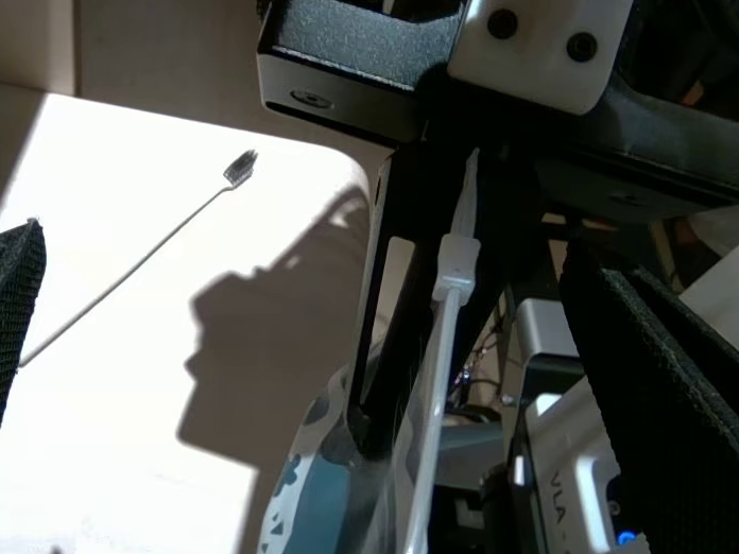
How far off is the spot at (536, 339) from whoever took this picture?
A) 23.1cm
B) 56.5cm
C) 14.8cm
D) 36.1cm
B)
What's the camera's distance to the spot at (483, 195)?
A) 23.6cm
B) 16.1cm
B)
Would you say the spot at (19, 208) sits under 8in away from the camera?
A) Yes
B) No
B)
